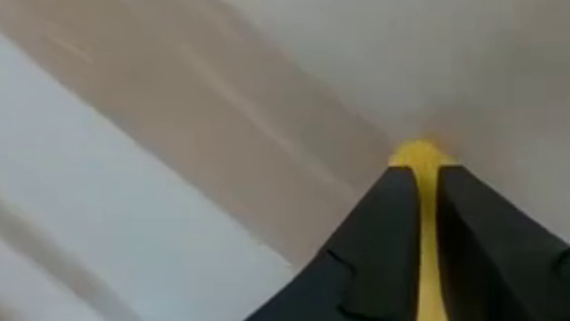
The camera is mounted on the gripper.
Depth check: which is nearer the camera, point (187,308) or point (424,179)?
(A) point (187,308) (B) point (424,179)

B

Checking: how far is point (519,250) from my camera right now?
(A) 7cm (B) 4cm

A

How far does the camera sit from point (175,262)?
(A) 9cm (B) 15cm

B

Point (335,266) is how far from point (187,308)?
(A) 17cm (B) 9cm

B

I'd like to know the distance between point (424,179) and point (519,250).
(A) 14cm (B) 3cm (C) 7cm (D) 28cm

B

Which of point (335,266) and point (123,312) is at the front, depth-wise?
(A) point (123,312) (B) point (335,266)

B

What distance is point (46,296) from the camera at?
(A) 17cm (B) 8cm

A

